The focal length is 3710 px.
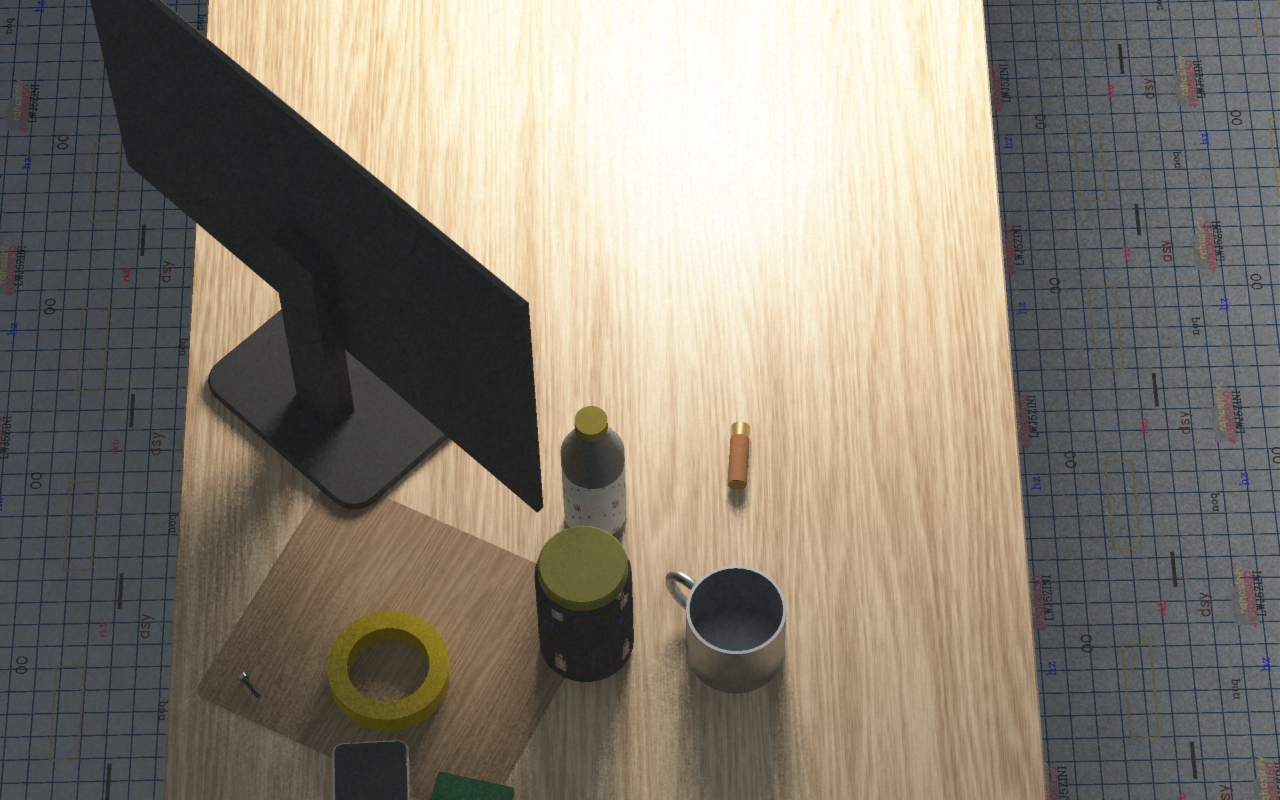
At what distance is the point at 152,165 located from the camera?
3529 mm

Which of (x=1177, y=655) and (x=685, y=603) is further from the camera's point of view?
(x=1177, y=655)

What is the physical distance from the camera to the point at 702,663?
3385 mm

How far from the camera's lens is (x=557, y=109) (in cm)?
375.4

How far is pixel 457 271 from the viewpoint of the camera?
123.29 inches

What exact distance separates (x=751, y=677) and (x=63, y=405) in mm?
1397

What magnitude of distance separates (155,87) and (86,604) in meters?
1.13

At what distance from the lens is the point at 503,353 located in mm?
3177

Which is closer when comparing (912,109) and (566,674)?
(566,674)

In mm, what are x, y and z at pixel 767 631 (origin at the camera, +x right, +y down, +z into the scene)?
(118, 215, 3438)

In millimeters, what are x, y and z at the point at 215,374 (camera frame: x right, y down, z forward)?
(-410, -25, 3583)

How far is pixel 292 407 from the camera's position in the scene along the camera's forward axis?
356.2cm

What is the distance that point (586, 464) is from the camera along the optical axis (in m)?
3.37

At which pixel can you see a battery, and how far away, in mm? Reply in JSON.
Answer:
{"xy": [738, 455], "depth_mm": 3520}

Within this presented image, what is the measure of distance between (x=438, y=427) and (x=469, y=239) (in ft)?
1.03

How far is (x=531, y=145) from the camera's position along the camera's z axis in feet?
12.24

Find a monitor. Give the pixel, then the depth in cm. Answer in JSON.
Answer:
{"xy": [342, 271], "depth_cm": 333.6}

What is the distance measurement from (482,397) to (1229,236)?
62.97 inches

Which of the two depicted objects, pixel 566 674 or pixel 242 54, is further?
pixel 242 54
